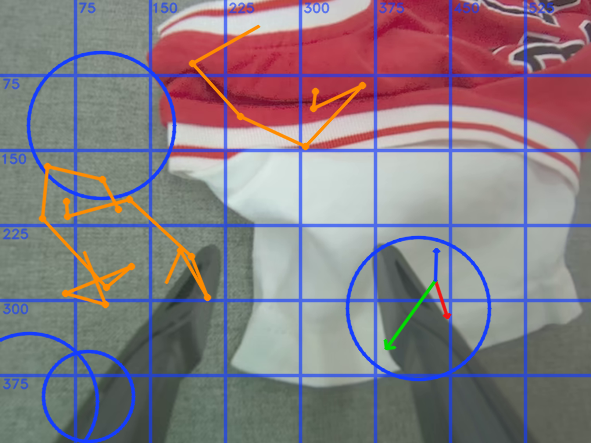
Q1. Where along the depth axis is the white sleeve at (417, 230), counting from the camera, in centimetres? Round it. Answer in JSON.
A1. {"answer_cm": 12}

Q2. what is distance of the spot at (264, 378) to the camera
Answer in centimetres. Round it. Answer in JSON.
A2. {"answer_cm": 11}

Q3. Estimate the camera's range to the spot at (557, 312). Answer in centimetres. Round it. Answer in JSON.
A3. {"answer_cm": 14}

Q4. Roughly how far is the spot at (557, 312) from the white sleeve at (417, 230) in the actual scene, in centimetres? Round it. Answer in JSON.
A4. {"answer_cm": 7}

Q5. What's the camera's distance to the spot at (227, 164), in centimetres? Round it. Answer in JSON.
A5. {"answer_cm": 12}

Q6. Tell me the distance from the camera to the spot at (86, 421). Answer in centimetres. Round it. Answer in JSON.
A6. {"answer_cm": 6}

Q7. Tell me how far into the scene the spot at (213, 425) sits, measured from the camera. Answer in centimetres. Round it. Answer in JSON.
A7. {"answer_cm": 10}

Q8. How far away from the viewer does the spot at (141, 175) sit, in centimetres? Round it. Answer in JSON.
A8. {"answer_cm": 13}

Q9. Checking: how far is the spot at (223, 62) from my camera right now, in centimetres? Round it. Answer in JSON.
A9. {"answer_cm": 12}

